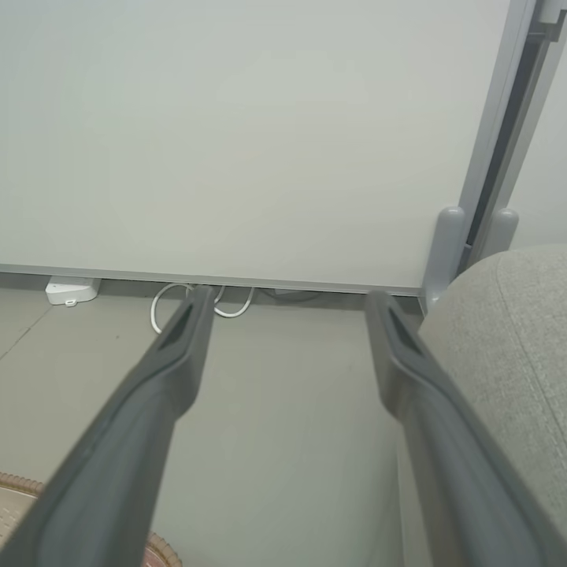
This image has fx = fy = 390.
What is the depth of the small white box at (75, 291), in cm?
75.0
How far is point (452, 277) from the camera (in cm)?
66.2
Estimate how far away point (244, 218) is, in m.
0.635
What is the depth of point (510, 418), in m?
0.209
